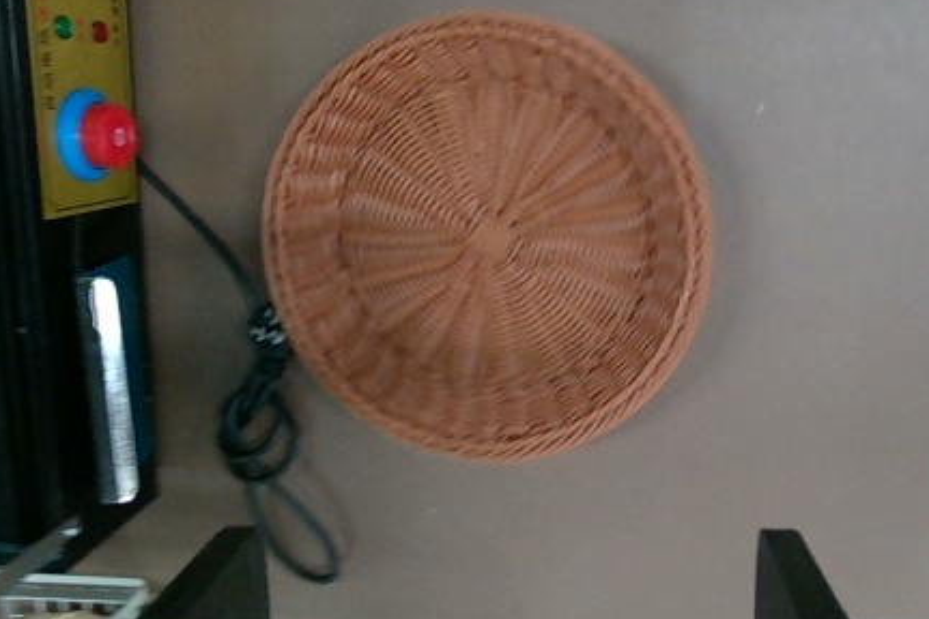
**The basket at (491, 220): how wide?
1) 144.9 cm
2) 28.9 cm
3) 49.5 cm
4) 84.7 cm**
2

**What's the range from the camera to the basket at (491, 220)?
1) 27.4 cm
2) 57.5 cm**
2

